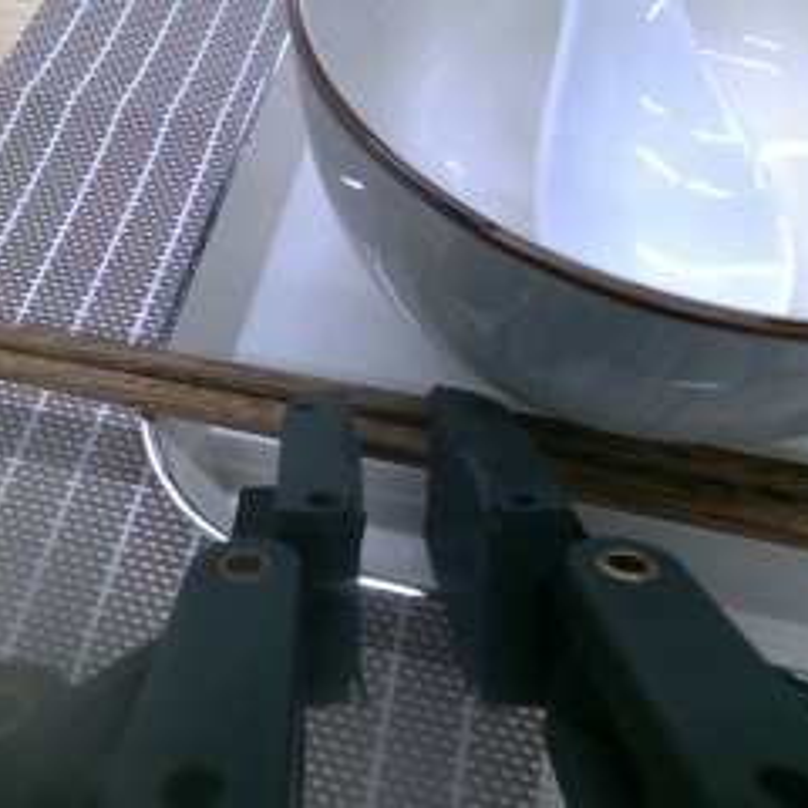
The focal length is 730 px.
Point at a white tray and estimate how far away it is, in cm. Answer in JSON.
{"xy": [264, 281], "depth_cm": 15.2}
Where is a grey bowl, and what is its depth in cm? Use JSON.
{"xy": [553, 311], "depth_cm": 7.7}
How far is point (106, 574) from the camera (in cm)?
12.8
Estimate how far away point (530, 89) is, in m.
0.13
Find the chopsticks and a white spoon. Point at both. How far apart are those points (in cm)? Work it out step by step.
Chopsticks: pixel (119, 372), depth ≈ 13.0 cm
White spoon: pixel (641, 153), depth ≈ 12.3 cm
Gap in the image plane ≈ 9.7 cm
Depth gap = 13.0 - 12.3 = 0.7 cm
Distance = sqrt(gap in the image plane^2 + depth gap^2) = sqrt(9.7^2 + 0.7^2) = 9.7 cm
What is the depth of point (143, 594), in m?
0.13
